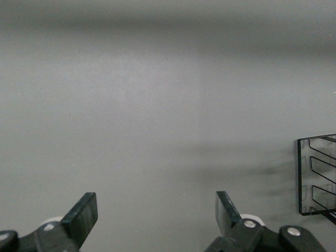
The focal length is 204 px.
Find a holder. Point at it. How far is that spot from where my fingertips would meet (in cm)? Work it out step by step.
Where the fingertips would meet: pixel (156, 205), depth ~ 16.4 cm
Holder: pixel (318, 175), depth ~ 58.2 cm
Forward = object depth - fingertip depth = 58.2 - 16.4 = 41.8 cm
Right of the fingertips ~ 44.0 cm
Down from the fingertips ~ 7.4 cm
Distance = sqrt(forward**2 + right**2 + down**2) = sqrt(41.8**2 + 44.0**2 + 7.4**2) = 61.1 cm
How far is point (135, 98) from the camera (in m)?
0.556
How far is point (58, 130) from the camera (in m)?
0.567
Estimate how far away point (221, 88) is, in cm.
55.2
